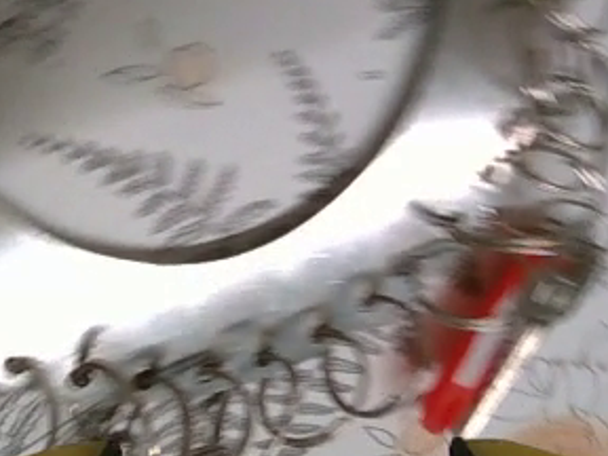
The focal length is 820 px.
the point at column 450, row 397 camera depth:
0.18m
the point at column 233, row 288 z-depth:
0.15m
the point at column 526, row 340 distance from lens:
0.19m
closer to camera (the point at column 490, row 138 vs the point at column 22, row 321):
the point at column 22, row 321
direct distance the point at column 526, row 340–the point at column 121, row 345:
0.09m
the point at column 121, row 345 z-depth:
0.15m
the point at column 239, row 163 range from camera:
0.14m
